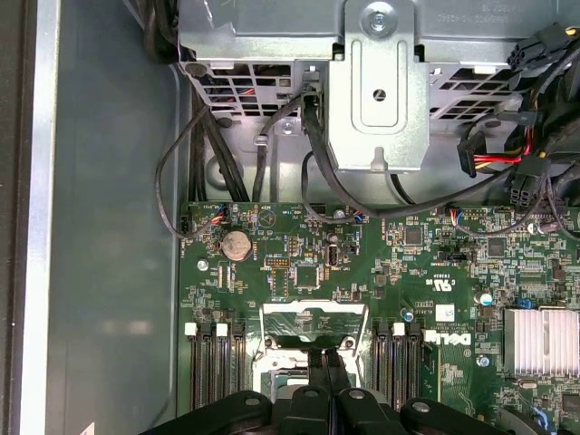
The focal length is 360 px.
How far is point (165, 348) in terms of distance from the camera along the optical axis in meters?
0.234

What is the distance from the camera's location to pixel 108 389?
161 millimetres

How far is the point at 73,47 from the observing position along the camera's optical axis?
131 millimetres

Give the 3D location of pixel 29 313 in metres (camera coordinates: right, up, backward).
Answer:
(-0.076, -0.026, -0.104)

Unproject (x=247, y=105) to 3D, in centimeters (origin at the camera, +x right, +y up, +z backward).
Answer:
(-2.7, 8.0, -24.0)

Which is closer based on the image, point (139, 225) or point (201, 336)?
point (139, 225)

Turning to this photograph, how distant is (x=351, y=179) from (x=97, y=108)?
174 mm

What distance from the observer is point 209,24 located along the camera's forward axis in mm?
173

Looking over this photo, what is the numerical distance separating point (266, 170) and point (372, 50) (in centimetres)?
12.0

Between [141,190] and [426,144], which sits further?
[141,190]

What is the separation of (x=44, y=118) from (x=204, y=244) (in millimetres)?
152

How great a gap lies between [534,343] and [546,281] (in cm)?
4.5

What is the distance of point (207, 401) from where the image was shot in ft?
0.817

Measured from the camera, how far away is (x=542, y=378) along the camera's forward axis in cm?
25.0

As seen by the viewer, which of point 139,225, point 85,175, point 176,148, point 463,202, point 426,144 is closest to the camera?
point 85,175

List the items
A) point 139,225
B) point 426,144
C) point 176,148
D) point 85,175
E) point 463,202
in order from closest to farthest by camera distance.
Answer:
1. point 85,175
2. point 426,144
3. point 139,225
4. point 176,148
5. point 463,202

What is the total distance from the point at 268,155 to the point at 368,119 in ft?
0.362

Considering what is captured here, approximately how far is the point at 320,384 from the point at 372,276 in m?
0.133

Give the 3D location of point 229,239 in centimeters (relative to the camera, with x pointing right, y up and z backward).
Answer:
(-4.0, -1.1, -24.7)

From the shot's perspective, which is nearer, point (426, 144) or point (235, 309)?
point (426, 144)

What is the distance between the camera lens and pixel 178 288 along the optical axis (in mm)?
252

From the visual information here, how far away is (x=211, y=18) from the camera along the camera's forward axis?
0.173m

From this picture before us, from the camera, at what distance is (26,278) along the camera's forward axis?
10.5 centimetres
